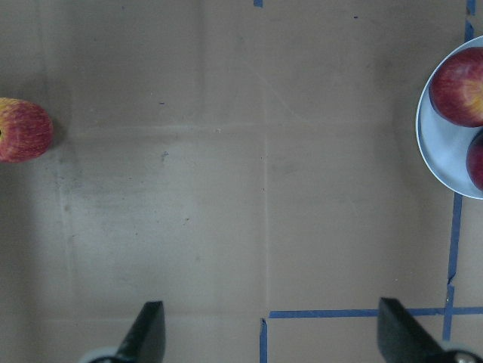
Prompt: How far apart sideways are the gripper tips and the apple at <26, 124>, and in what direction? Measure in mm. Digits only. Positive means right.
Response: -238

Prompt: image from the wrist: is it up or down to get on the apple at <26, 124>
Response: up

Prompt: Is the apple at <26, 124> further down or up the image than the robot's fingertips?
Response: up

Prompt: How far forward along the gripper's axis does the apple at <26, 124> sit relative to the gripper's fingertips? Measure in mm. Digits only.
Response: 214

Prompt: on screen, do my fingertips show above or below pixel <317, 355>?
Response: above

